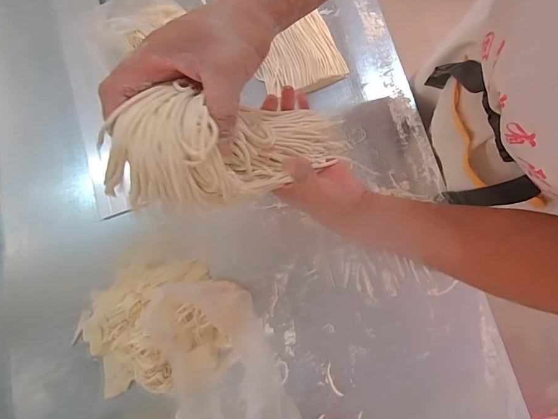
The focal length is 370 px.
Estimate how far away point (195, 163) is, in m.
0.331
